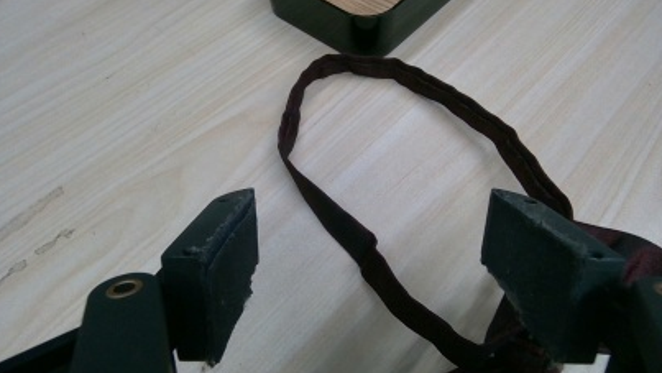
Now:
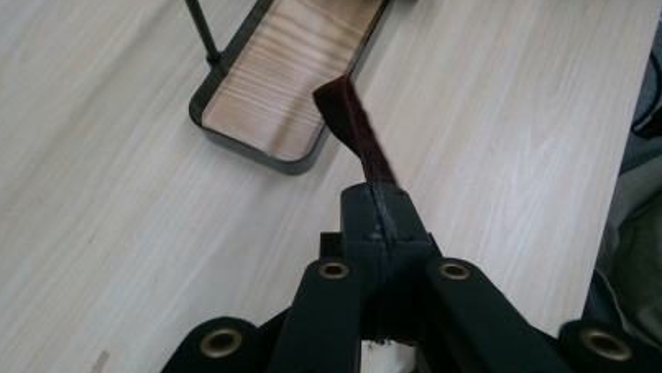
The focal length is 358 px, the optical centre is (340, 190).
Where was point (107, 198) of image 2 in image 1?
[146, 43]
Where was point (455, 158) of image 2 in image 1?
[589, 83]
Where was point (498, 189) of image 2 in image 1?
[658, 131]
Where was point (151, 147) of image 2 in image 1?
[212, 10]
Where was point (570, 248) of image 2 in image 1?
out of view
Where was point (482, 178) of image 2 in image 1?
[630, 113]
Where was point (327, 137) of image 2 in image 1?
[414, 24]
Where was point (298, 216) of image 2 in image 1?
[350, 101]
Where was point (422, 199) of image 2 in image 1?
[530, 119]
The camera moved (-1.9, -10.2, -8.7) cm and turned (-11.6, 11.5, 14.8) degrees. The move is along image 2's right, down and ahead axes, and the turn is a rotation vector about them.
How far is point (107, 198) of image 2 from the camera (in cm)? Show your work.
In image 1: (146, 43)
Lens distortion: small
Corrected for the turn = (146, 43) rotated by (11.6, -11.5, -14.8) degrees = (-43, -1)
Disparity in y = -1 - 198 = -199 px
Pixels from centre = -1 - 190 = -191 px
Depth = (focal length · move down - pixels from centre · move ahead) / disparity = (358 · (-10.2) - (-191) · (-8.7)) / (-199) = (-3651.6 - 1661.7) / (-199) = -5313.3 / (-199) = 26.7 cm
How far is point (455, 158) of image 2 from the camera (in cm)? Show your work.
In image 1: (589, 83)
Lens distortion: small
Corrected for the turn = (589, 83) rotated by (11.6, -11.5, -14.8) degrees = (470, -38)
Disparity in y = -38 - 158 = -196 px
Pixels from centre = -38 - 190 = -228 px
Depth = (focal length · move down - pixels from centre · move ahead) / disparity = (358 · (-10.2) - (-228) · (-8.7)) / (-196) = (-3651.6 - 1983.6) / (-196) = -5635.2 / (-196) = 28.8 cm
